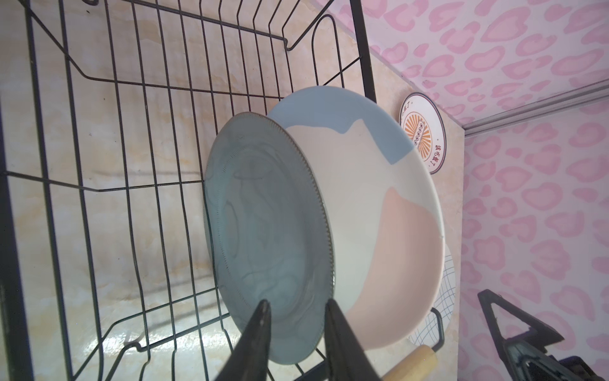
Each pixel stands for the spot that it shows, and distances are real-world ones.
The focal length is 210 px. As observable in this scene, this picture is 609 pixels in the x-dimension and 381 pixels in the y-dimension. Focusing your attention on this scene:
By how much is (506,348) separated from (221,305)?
0.362 meters

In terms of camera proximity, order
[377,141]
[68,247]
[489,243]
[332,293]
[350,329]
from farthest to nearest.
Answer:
[489,243]
[68,247]
[377,141]
[332,293]
[350,329]

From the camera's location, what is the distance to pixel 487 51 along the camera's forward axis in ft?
1.611

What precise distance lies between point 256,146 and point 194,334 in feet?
0.834

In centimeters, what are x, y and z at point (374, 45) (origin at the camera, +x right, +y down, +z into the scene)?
(19.5, -33.7, 53.0)

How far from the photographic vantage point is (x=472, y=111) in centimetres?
67.2

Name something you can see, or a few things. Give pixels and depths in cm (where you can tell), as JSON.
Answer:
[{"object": "grey-blue plate", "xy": [263, 231]}, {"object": "larger pale plate", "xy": [362, 214], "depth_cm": 18.4}]

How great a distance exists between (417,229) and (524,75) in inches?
26.54

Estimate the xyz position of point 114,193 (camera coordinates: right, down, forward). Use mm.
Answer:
(-213, 3, 249)

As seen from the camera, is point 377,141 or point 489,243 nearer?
point 377,141

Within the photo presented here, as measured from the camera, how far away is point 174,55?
11.31 inches

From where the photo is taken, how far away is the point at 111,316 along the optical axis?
243 mm

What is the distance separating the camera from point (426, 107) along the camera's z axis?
577 millimetres

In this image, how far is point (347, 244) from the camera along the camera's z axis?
0.197 meters

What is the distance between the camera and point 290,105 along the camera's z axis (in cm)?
22.7

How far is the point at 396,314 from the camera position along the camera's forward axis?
0.172 meters

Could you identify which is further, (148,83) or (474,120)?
(474,120)

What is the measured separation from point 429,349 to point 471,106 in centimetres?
71.8
